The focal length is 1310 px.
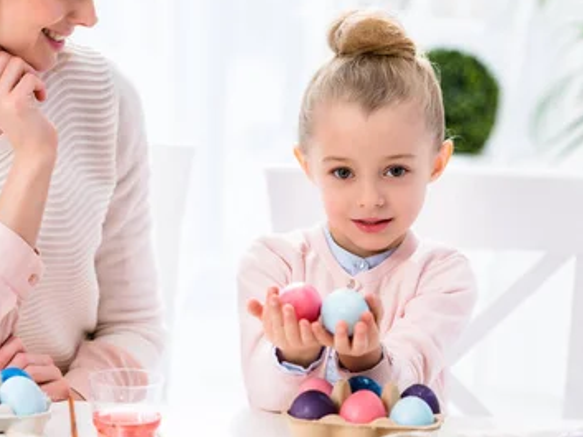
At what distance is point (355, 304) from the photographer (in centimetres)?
162

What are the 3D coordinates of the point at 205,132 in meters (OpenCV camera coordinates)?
(-0.31, -0.31, 4.78)

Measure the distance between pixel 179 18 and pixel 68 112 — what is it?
254 centimetres

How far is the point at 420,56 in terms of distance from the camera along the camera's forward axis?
2.09 m

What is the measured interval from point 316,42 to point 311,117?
2980 millimetres

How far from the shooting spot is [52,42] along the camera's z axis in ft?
6.56

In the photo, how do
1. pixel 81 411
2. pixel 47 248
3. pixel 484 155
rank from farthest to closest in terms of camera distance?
pixel 484 155 → pixel 47 248 → pixel 81 411

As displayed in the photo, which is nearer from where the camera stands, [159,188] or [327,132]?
[327,132]

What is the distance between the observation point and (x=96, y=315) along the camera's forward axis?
88.5 inches

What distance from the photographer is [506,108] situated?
4970 millimetres

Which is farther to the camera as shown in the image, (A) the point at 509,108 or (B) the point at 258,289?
(A) the point at 509,108

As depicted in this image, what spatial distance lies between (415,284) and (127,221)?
1.74ft

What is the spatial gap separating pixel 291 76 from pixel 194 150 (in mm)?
2587

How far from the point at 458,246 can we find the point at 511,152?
280 centimetres

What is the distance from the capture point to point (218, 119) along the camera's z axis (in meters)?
4.80

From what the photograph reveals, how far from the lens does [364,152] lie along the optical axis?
76.5 inches

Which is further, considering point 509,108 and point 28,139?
point 509,108

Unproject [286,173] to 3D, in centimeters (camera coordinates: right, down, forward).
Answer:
(-1, -8, 231)

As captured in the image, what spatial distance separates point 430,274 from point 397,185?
0.48ft

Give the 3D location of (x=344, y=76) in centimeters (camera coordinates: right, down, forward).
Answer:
(8, -22, 200)

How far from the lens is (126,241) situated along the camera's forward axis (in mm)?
2226

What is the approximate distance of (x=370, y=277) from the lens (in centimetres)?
201

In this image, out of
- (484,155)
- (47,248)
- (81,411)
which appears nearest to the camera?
(81,411)
